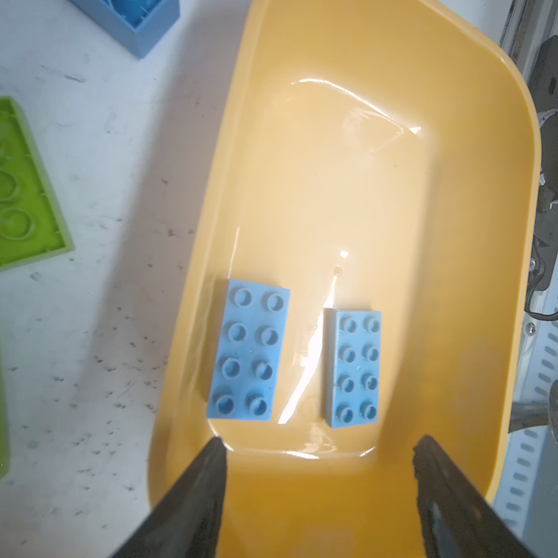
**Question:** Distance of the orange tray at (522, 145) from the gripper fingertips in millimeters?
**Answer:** 185 mm

